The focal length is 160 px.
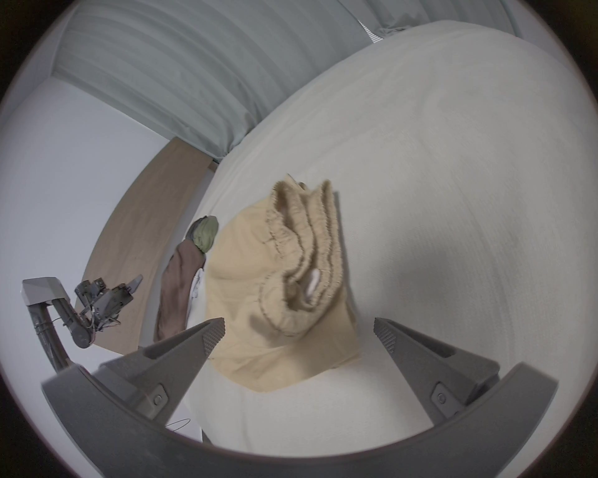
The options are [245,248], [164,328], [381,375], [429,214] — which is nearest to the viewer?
[381,375]

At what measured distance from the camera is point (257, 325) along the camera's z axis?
109 mm

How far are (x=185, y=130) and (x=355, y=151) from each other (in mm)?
1469

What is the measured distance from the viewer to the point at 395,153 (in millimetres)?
146

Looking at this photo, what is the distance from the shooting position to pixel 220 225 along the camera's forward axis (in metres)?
0.46

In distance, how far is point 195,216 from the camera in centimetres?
87.4

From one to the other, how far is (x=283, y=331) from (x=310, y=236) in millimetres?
81

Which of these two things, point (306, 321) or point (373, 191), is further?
point (373, 191)

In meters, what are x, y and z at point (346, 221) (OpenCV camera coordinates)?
(0.049, -0.019, 0.160)

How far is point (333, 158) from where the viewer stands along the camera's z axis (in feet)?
0.71

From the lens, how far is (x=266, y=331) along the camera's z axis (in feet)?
0.35

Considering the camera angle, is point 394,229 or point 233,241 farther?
point 233,241

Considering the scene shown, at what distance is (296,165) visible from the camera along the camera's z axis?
0.28m

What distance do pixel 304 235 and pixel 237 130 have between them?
4.260ft

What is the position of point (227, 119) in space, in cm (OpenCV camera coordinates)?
(-51.6, -87.9, 95.8)

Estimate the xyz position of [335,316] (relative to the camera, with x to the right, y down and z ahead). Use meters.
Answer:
(0.029, 0.058, 0.115)

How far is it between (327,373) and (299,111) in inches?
25.69

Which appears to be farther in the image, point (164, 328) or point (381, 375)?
point (164, 328)

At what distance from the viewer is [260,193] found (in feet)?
1.11

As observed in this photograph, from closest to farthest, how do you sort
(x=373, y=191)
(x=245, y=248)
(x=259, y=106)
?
(x=373, y=191) < (x=245, y=248) < (x=259, y=106)

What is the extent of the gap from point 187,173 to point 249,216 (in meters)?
1.18

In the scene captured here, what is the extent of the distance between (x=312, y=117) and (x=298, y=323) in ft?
1.47

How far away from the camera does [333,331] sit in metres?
0.11
